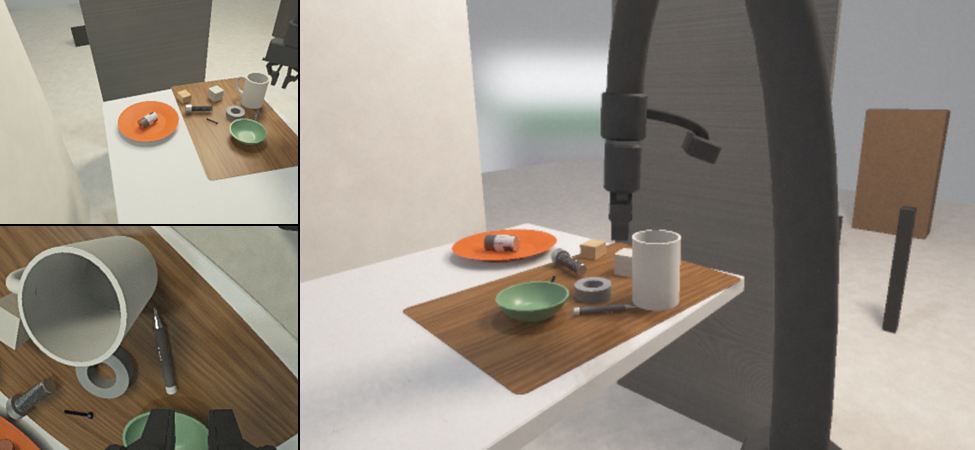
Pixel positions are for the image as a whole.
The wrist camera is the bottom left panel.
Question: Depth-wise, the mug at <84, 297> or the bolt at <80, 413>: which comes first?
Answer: The mug is nearer the lens.

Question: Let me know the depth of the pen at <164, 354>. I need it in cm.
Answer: Looks like 24.7 centimeters.

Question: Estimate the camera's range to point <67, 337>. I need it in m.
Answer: It's roughly 0.180 meters from the lens.

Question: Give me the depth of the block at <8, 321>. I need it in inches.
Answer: Roughly 9.3 inches.

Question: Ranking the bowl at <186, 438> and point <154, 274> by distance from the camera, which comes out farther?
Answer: The bowl at <186, 438> is further away.

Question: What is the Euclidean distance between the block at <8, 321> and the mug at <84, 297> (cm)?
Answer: They're about 8.5 centimeters apart.

